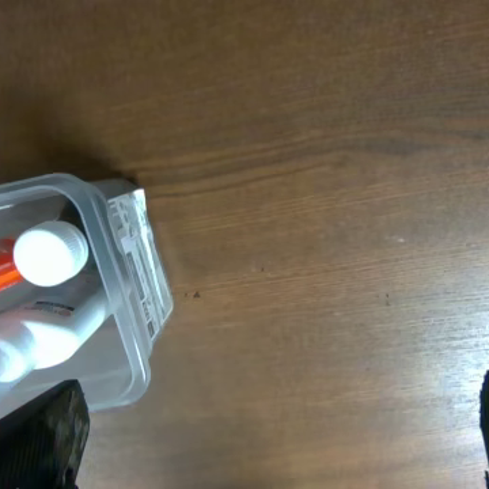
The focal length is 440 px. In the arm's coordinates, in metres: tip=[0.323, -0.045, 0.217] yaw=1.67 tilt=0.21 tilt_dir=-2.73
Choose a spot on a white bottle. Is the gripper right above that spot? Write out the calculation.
White bottle: at (35, 333)
Spot straight below the gripper: (290, 220)
Gap right in the picture ~ -0.135 m
Gap up in the picture ~ -0.047 m
Picture right, in the arm's axes = (cos(yaw), sin(yaw)) = (cos(1.67), sin(1.67)) = (-0.099, 0.995)
Picture up, in the arm's axes = (-sin(yaw), cos(yaw)) = (-0.995, -0.099)
Move = gap right * picture right + gap up * picture up = -0.135 * (-0.099, 0.995) + (-0.047) * (-0.995, -0.099) = (0.060, -0.130) m
Goal = tip + move = (0.323, -0.045) + (0.060, -0.130) = (0.383, -0.175) m
Distance to move = sqrt(0.060**2 + (-0.130)**2) = 0.143 m
Lined up (within 0.02 m)? 0.143 >= 0.02, so no
